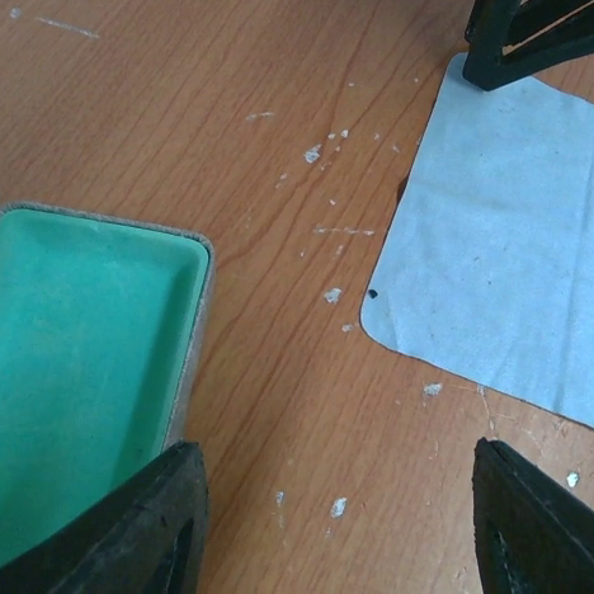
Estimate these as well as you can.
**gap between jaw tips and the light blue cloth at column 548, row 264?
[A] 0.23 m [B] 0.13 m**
B

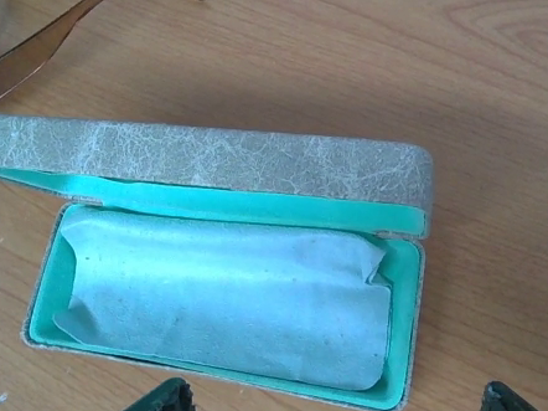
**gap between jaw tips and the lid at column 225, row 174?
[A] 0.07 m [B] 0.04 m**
A

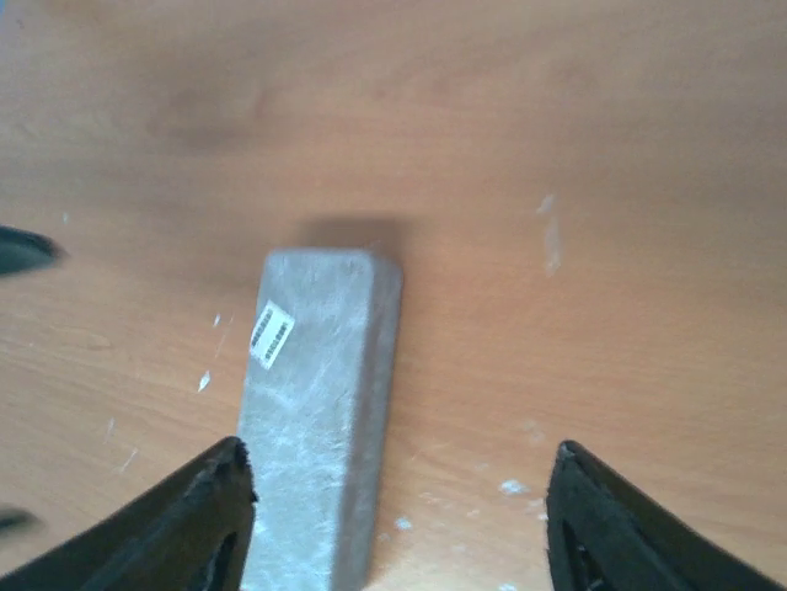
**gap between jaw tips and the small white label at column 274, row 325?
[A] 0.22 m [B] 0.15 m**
B

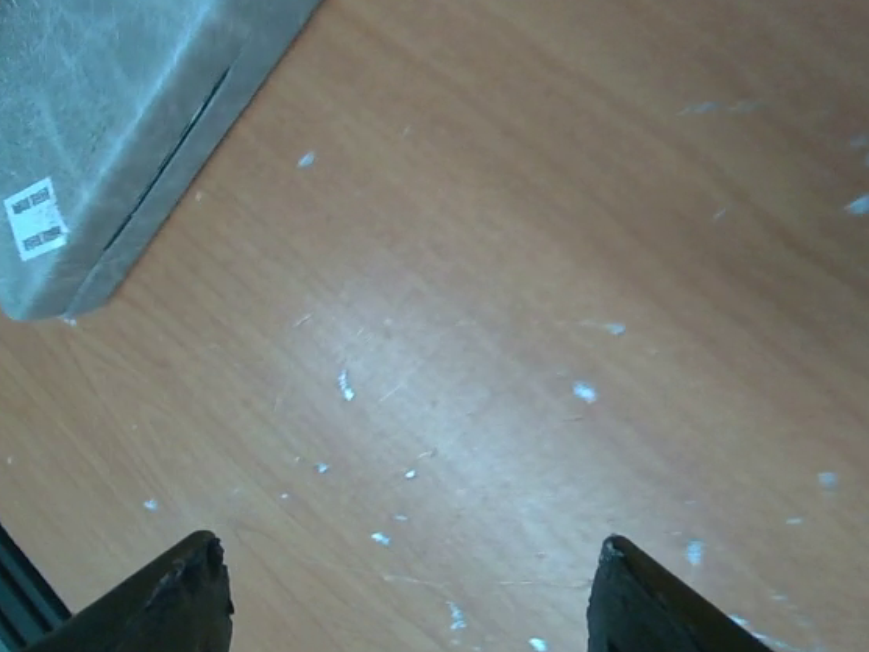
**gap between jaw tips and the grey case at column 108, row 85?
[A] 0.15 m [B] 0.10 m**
A

